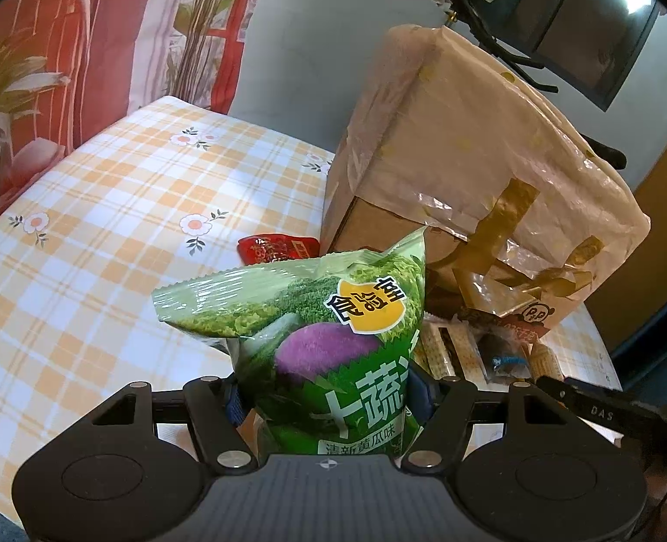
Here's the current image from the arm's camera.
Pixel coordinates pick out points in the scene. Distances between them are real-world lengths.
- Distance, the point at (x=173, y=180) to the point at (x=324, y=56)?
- About 111.6 centimeters
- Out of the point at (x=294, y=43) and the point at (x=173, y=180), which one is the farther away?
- The point at (x=294, y=43)
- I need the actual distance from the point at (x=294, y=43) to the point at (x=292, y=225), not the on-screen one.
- About 103.9 centimeters
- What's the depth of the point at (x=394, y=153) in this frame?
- About 19.8 centimeters
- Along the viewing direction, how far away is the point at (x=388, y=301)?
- About 10.7 centimeters
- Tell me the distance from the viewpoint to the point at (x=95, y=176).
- About 26.6 centimeters
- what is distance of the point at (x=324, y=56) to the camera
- About 109.9 centimeters
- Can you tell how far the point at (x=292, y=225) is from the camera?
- About 32.4 centimeters
